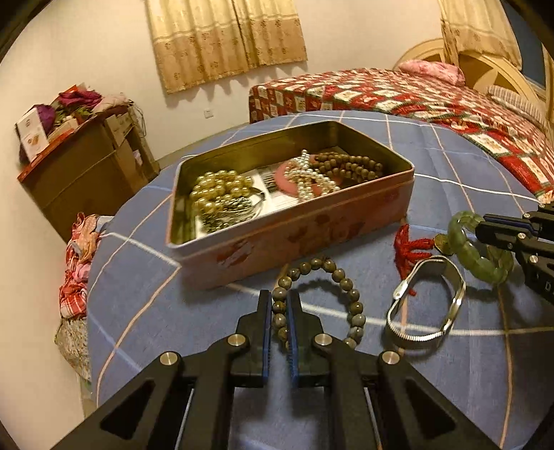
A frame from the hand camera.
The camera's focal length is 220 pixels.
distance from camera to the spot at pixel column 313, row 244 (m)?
Looks like 0.163 meters.
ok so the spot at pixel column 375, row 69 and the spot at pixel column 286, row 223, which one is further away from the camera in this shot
The spot at pixel column 375, row 69 is the farther one.
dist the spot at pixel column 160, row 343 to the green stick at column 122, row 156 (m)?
I don't see a green stick.
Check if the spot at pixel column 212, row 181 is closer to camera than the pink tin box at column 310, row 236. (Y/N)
N
